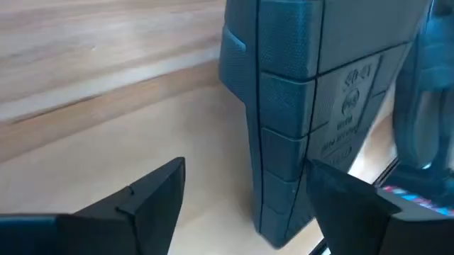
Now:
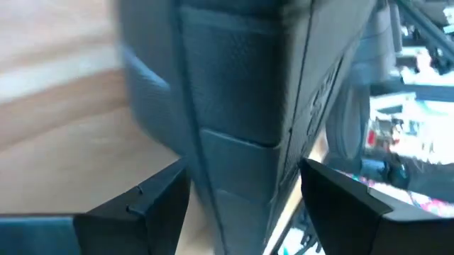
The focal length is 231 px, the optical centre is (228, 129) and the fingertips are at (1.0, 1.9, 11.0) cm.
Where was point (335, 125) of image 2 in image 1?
[405, 130]
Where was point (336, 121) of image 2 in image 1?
[406, 126]
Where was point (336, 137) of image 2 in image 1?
[406, 143]
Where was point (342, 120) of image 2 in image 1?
[413, 125]
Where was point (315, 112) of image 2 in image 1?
[349, 95]
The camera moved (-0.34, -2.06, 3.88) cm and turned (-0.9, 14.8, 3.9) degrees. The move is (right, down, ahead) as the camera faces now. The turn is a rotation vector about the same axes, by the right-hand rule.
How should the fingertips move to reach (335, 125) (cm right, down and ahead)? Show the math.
Match in image 1: (405, 130)
Lens distortion: small, but the parallax is too slight for a reliable depth
Depth by eye ≈ 32.6 cm
Right of the camera = (x - centre x) * depth / focal length = (335 - 228) * 32.6 / 231 = 15.1 cm
Down from the camera = (y - centre y) * depth / focal length = (125 - 129) * 32.6 / 231 = -0.6 cm
From the fingertips = (right, down, depth) - fingertips = (15.1, -0.6, 32.6) - (1.0, 1.9, 11.0) = (14.1, -2.5, 21.6) cm
Would the fingertips close on that exact spot? no
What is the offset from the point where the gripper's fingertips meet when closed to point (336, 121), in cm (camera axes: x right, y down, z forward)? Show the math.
Match in image 1: (406, 126)
Lens distortion: small, but the parallax is too slight for a reliable depth
Depth by eye ≈ 32.2 cm
Right of the camera = (x - centre x) * depth / focal length = (336 - 228) * 32.2 / 231 = 15.1 cm
Down from the camera = (y - centre y) * depth / focal length = (121 - 129) * 32.2 / 231 = -1.1 cm
From the fingertips = (right, down, depth) - fingertips = (15.1, -1.1, 32.2) - (1.0, 1.9, 11.0) = (14.1, -3.0, 21.2) cm
Would the fingertips close on that exact spot? no
